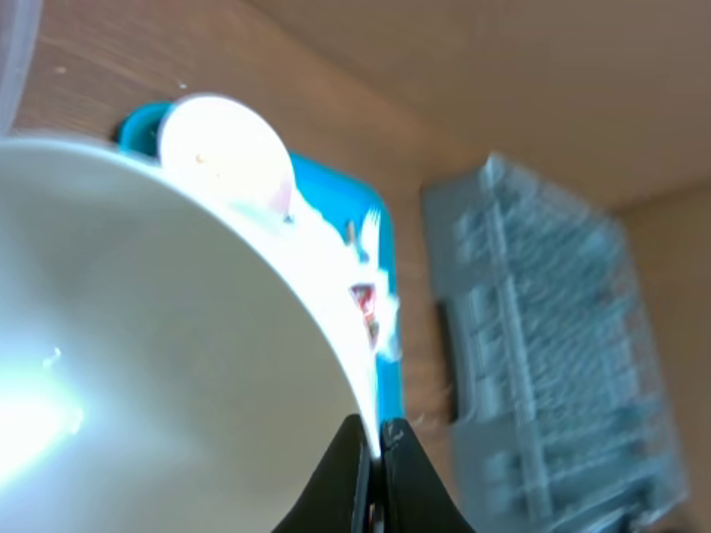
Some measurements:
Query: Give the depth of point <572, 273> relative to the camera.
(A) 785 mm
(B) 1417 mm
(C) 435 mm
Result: (A)
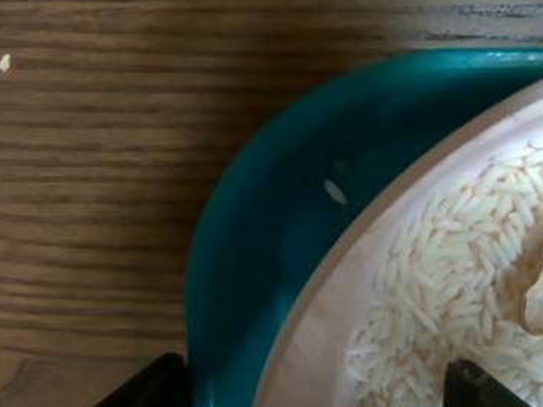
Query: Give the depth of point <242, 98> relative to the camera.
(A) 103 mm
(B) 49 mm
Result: (A)
